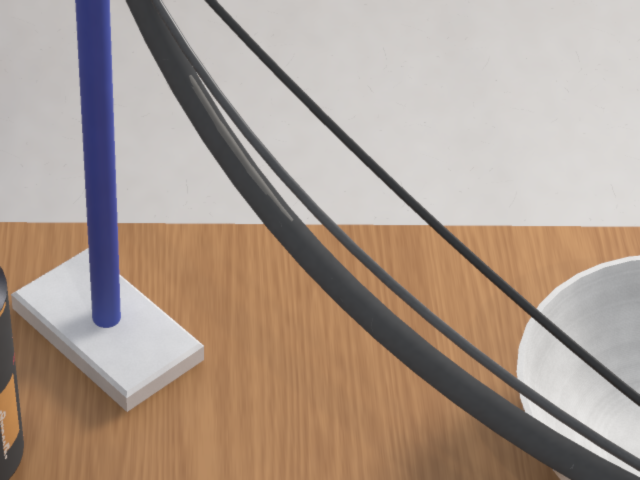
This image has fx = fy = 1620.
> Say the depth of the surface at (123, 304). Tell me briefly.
Estimated at 0.855 metres.
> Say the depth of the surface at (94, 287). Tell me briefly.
Estimated at 0.824 metres.
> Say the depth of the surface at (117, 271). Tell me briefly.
Estimated at 0.820 metres.
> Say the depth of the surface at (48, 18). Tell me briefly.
Estimated at 2.541 metres.
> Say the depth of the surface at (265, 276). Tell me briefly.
Estimated at 0.897 metres.
